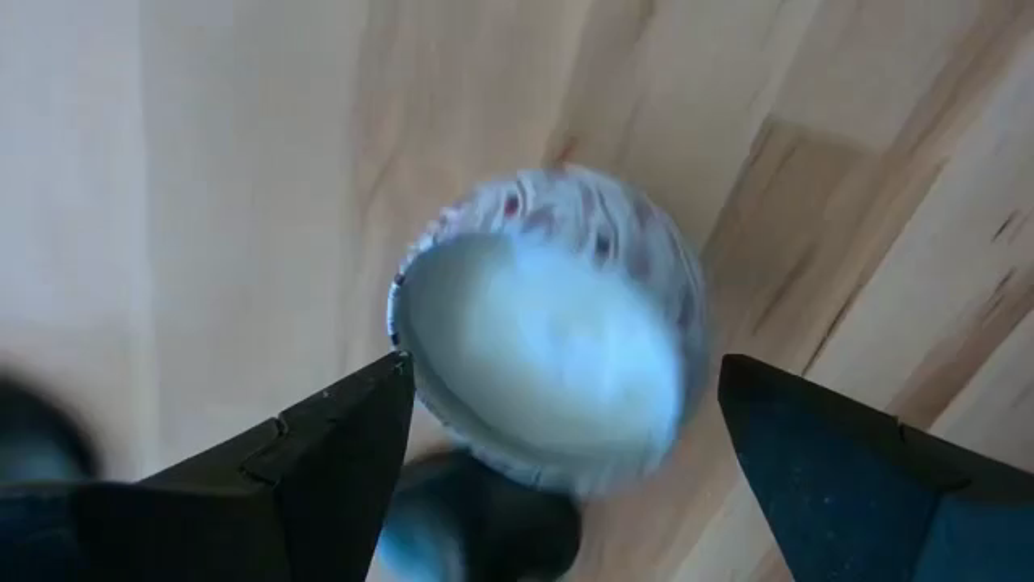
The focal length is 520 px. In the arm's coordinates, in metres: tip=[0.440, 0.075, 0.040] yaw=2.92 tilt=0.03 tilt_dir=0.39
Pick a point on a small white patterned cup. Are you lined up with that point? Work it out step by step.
Small white patterned cup: at (550, 324)
Where the gripper would land: (568, 386)
Error right in the picture ≈ -0.004 m
Error up in the picture ≈ 0.014 m
Picture right, in the arm's axes = (cos(yaw), sin(yaw)) = (cos(2.92), sin(2.92)) = (-0.976, 0.220)
Picture up, in the arm's axes = (-sin(yaw), cos(yaw)) = (-0.220, -0.976)
Move = error right × picture right + error up × picture up = -0.004 × (-0.976, 0.220) + 0.014 × (-0.220, -0.976) = (0.001, -0.015) m
Goal = tip + move = (0.440, 0.075) + (0.001, -0.015) = (0.441, 0.060) m
Distance to move = √(0.001² + (-0.015)²) = 0.015 m
Lined up (within 0.02 m)? 0.015 < 0.02, so yes
